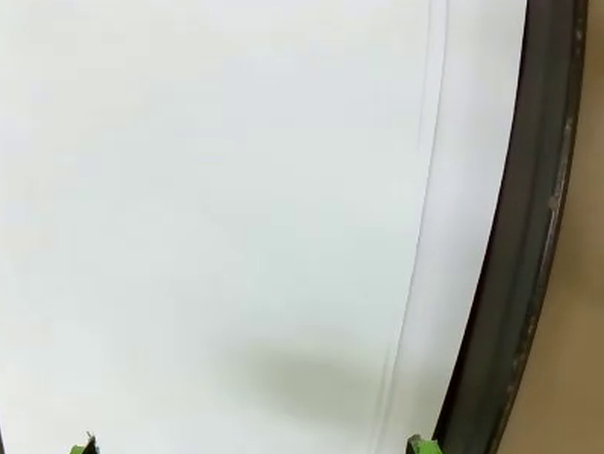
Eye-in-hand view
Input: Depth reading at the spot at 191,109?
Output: 18.4 cm
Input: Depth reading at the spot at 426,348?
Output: 16.3 cm
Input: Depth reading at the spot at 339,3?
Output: 15.7 cm
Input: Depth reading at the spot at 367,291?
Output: 16.8 cm
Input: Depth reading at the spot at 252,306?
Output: 18.6 cm
